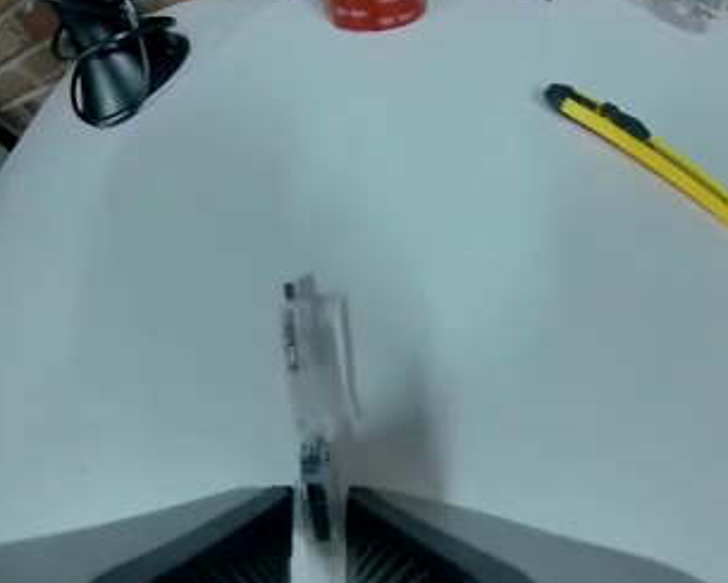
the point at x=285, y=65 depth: 19.0 centimetres.
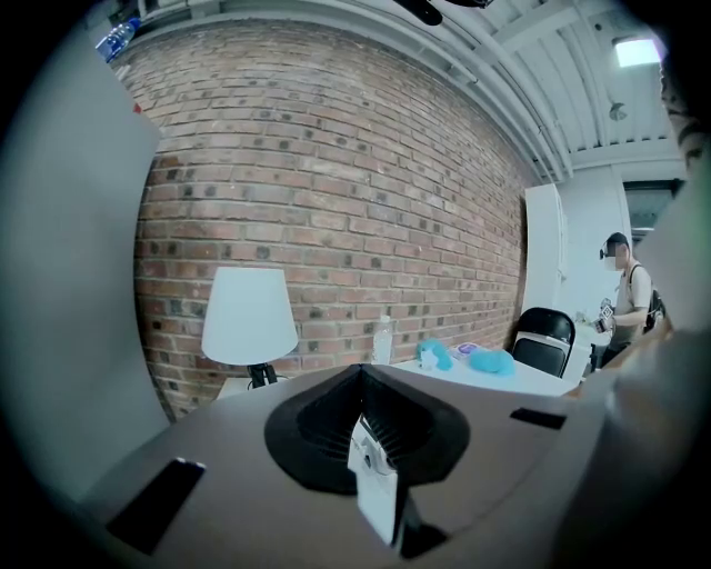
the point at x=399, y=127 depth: 54.9 centimetres.
